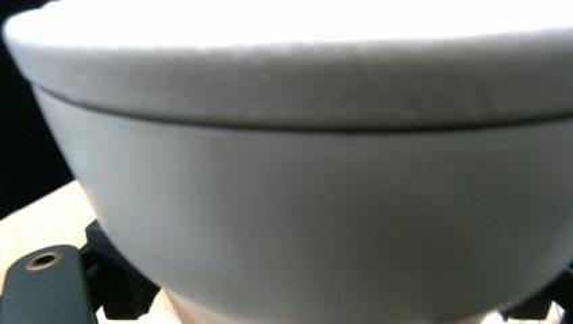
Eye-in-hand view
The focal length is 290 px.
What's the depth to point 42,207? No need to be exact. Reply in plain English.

The range from the camera to point 42,207 is 444 mm.

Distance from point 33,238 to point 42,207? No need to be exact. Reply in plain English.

Straight-line distance, point 42,207 to point 33,238: 67 mm.

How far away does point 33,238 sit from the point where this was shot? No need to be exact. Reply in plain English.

Relative to the camera, point 33,238 sits at a depth of 394 mm.

